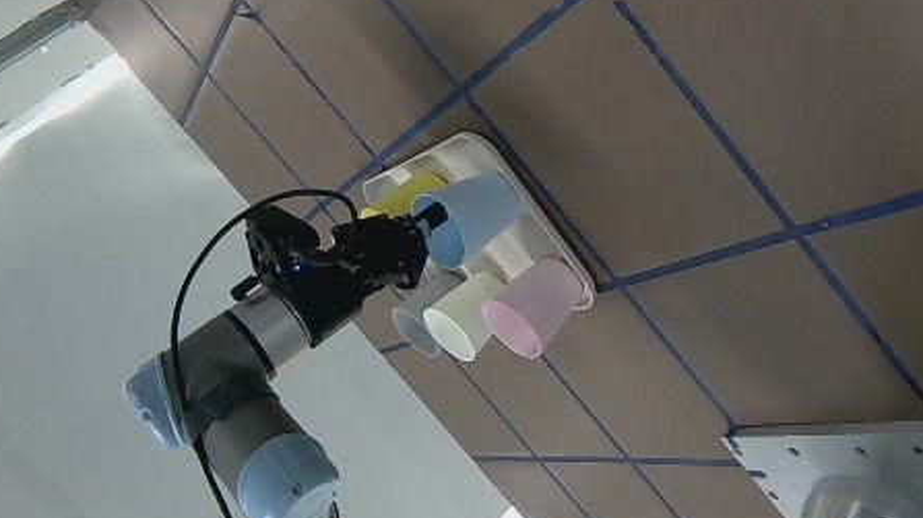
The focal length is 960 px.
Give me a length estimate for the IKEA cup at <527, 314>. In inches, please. 3.8 inches
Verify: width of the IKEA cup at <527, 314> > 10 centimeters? No
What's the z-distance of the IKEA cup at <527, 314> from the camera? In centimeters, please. 92.7 centimeters
